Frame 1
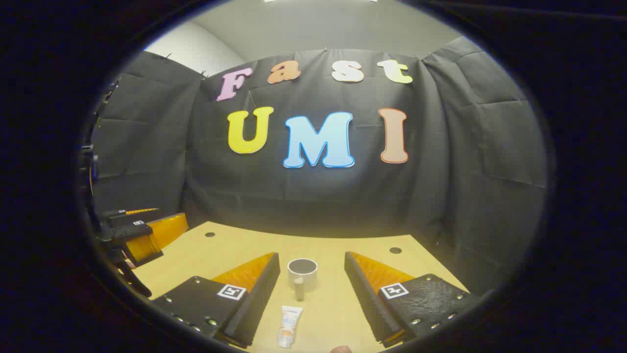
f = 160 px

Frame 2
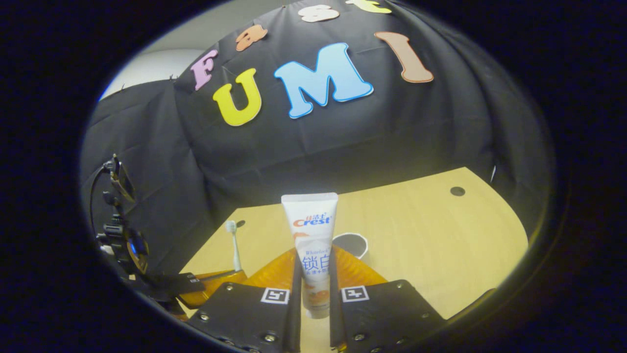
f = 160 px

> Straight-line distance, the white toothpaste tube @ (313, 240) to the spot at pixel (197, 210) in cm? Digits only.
97.5
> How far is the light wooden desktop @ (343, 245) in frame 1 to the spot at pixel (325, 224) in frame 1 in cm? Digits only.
17.6
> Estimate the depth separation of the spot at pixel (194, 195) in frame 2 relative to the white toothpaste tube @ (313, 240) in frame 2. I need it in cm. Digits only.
64.2
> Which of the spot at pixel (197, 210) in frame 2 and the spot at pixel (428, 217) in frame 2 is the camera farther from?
spot at pixel (197, 210) in frame 2
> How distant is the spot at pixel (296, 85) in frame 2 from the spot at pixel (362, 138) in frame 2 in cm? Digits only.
35.1
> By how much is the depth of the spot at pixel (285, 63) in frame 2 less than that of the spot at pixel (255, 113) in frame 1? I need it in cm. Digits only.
31.5
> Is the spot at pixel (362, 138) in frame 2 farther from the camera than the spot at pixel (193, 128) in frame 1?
No.
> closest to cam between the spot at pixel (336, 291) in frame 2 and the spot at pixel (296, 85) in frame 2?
spot at pixel (336, 291) in frame 2
